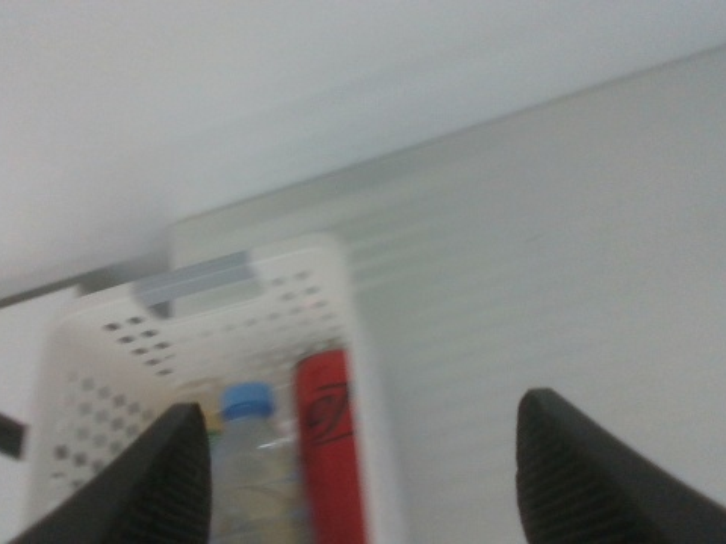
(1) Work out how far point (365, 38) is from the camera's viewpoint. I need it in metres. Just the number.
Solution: 0.467
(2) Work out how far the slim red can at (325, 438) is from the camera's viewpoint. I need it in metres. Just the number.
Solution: 0.422
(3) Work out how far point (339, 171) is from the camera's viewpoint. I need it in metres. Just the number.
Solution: 0.588
